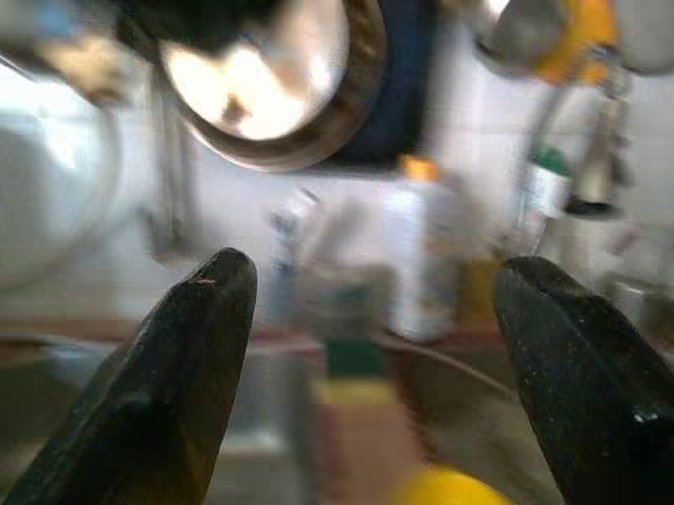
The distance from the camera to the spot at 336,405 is 39 cm.
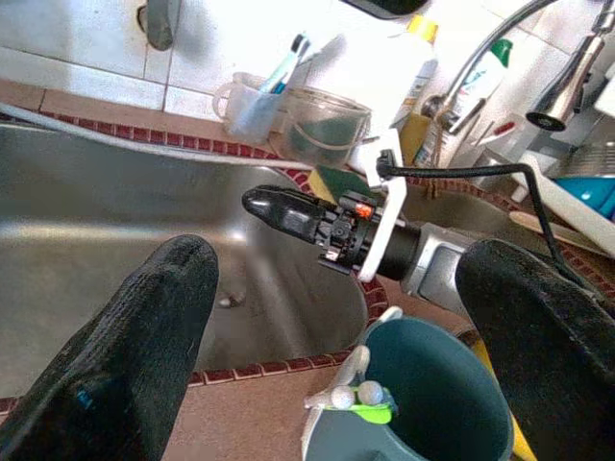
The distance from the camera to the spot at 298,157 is 53 cm.
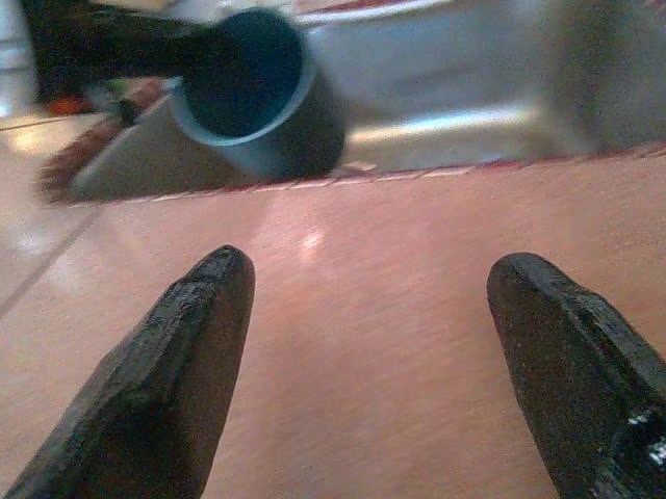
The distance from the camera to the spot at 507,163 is 16 cm.
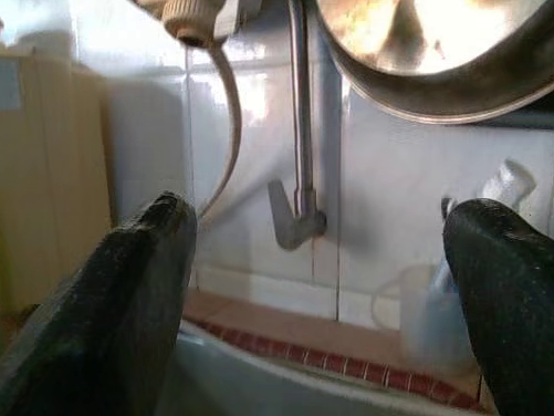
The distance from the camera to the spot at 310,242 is 49 cm.
